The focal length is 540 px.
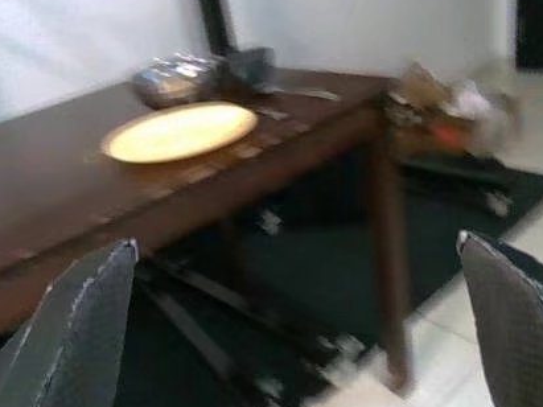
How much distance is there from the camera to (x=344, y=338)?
42.33 inches

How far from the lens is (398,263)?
2.958 feet

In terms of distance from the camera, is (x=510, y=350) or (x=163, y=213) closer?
(x=510, y=350)

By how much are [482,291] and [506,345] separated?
0.012 metres

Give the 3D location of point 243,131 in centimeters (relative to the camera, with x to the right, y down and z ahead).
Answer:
(-3.7, -9.3, 68.9)

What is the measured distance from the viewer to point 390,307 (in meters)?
0.925

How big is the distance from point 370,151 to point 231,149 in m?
0.261

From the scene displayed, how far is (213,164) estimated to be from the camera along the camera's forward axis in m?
0.617

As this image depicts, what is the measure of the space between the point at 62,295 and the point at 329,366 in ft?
3.207

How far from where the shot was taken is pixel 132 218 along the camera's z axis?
56.7 cm

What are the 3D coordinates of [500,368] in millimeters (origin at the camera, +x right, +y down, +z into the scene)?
(39, 28, 94)

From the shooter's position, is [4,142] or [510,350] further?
[4,142]

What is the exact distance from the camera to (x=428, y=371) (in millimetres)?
1047

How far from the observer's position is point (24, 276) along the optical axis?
51.2 cm

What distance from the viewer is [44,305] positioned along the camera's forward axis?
0.272 ft

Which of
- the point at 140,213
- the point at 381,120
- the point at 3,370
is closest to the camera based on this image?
the point at 3,370

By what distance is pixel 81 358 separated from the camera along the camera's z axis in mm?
78

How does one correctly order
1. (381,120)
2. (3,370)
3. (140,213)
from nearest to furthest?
1. (3,370)
2. (140,213)
3. (381,120)

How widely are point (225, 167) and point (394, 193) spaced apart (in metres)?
0.341

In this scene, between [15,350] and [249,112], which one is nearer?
[15,350]

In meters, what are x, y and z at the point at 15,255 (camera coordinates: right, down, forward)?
(-0.246, 0.050, 0.507)

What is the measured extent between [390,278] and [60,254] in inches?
21.92

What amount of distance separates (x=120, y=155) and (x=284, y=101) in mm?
257
